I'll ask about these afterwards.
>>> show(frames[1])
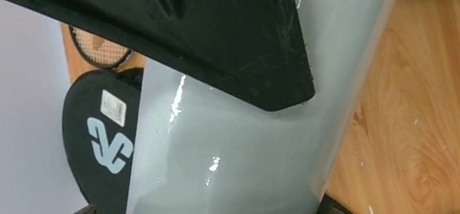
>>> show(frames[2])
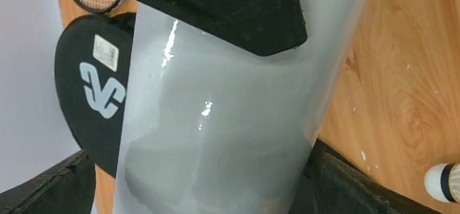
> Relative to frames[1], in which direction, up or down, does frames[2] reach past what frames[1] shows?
down
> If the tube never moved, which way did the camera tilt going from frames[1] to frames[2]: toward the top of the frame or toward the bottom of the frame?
toward the bottom of the frame
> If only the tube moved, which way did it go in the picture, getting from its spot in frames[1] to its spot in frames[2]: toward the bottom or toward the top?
toward the top
